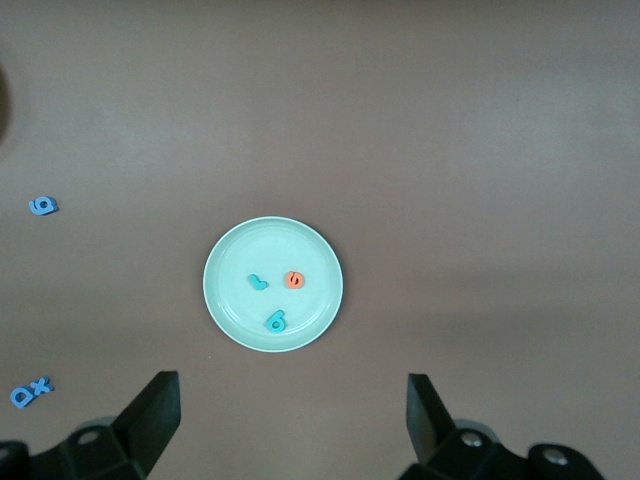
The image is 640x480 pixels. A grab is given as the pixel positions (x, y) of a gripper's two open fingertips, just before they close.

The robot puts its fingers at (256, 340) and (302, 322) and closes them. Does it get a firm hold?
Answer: No

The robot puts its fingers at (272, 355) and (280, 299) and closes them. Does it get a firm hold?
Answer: Yes

